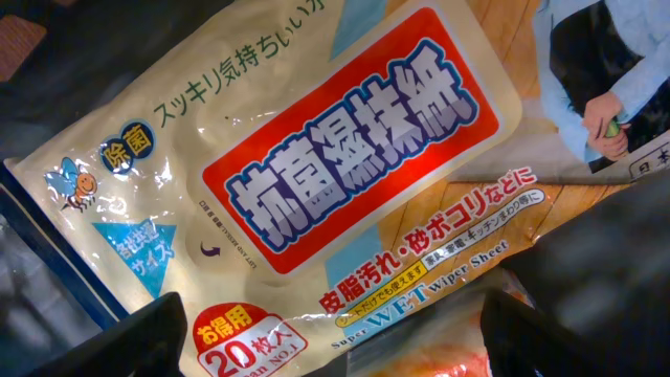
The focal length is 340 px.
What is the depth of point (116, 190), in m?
0.110
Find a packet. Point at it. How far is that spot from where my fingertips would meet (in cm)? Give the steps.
Where the fingertips would meet: pixel (332, 309), depth ≈ 9.5 cm
Packet: pixel (249, 190), depth ≈ 10.6 cm
Forward = object depth − fingertip depth = 10.6 − 9.5 = 1.1 cm
Right of the fingertips ≈ -2.6 cm
Down from the fingertips ≈ -3.3 cm
Distance = √(forward² + right² + down²) = √(1.1² + (-2.6)² + (-3.3)²) = 4.3 cm
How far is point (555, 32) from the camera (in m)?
0.089
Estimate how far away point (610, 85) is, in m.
0.092
